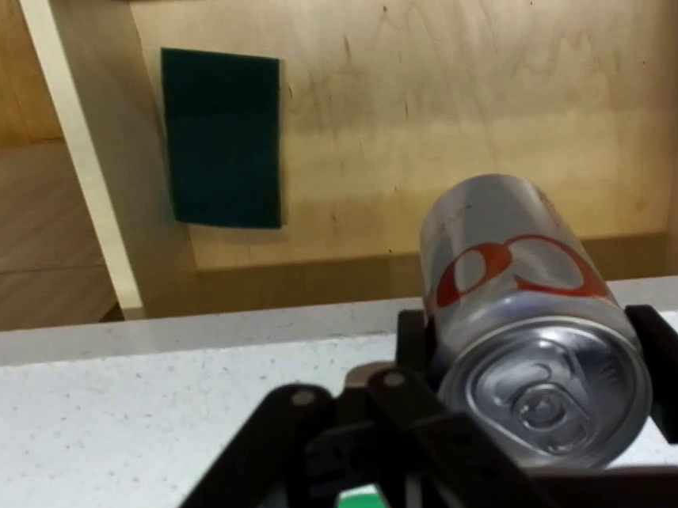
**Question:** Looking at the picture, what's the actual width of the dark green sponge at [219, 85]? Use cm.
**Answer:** 7.1

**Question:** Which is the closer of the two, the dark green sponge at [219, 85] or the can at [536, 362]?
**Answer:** can

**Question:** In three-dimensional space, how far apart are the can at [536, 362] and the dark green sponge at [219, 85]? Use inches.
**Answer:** 12.1

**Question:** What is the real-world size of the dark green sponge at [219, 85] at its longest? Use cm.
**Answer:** 11.0

